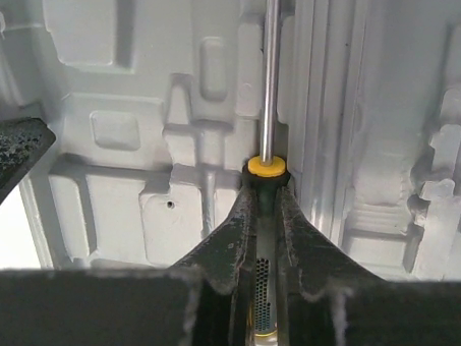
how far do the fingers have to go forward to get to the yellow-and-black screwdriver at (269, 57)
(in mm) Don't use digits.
Nineteen millimetres
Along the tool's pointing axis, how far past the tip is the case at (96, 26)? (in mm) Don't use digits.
Forty-one millimetres
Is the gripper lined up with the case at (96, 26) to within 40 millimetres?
No
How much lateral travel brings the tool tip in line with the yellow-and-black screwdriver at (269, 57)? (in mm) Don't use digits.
One millimetre to the right
